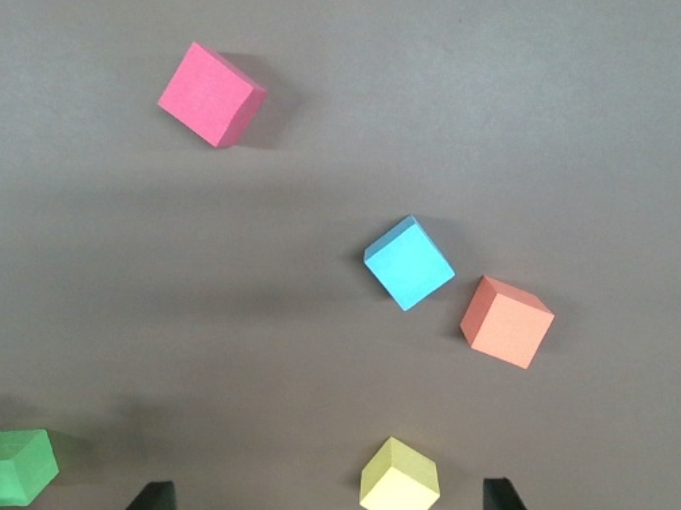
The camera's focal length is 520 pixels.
### To widen the gap between the yellow block located at (x=399, y=490) and the orange block located at (x=506, y=322), which way in the picture should the yellow block located at (x=399, y=490) be slid, left or right?
Left

### In a horizontally flipped copy of this photo, which side of the orange block located at (x=506, y=322) would the pink block located at (x=207, y=94) be on: left or right?
Right

### Does moving the pink block located at (x=207, y=94) rightward, as the camera sees it, eat into the gap between it and the yellow block located at (x=399, y=490)?
Yes

### Zoomed in at the bottom of this image and scrolling up, which of the yellow block located at (x=399, y=490) or the orange block located at (x=506, y=322) comes into view first?
The yellow block

